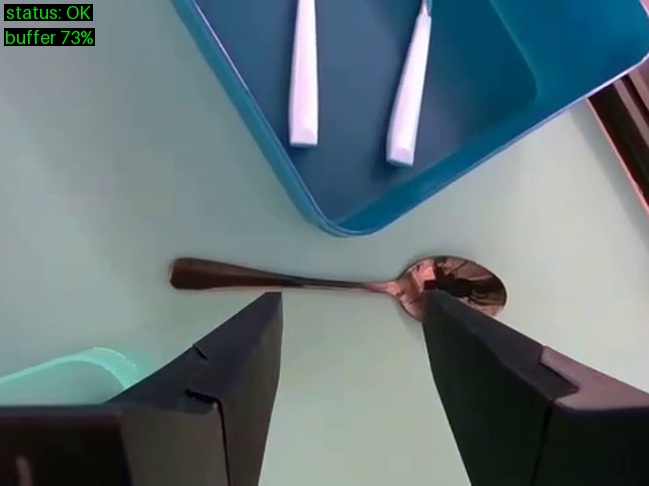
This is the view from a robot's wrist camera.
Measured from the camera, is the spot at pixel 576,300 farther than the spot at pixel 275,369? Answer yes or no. yes
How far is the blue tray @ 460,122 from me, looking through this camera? 10.0 inches
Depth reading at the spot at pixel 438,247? 9.7 inches
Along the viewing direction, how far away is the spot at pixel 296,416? 8.8 inches
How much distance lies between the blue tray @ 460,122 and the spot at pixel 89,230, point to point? 8.1 inches
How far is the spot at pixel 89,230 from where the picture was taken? 8.4 inches
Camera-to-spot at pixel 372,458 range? 9.0 inches
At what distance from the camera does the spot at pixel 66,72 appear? 8.6 inches
